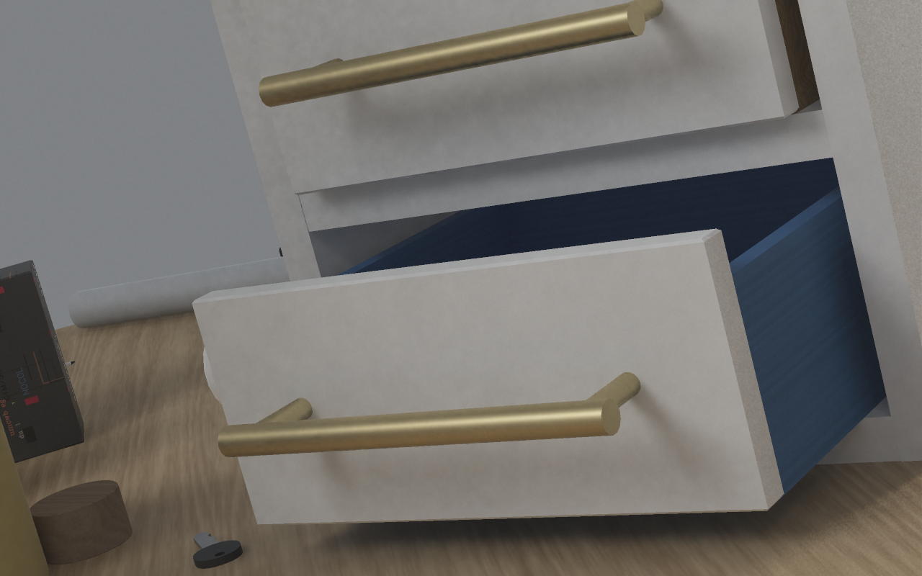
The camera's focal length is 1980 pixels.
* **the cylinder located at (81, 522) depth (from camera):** 31.4 inches
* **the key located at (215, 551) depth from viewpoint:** 29.8 inches
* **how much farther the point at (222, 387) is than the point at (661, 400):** 3.9 inches
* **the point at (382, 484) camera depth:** 27.0 inches
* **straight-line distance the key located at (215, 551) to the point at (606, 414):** 9.0 inches
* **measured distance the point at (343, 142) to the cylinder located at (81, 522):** 7.6 inches
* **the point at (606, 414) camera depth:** 23.0 inches
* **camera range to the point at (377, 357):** 26.3 inches
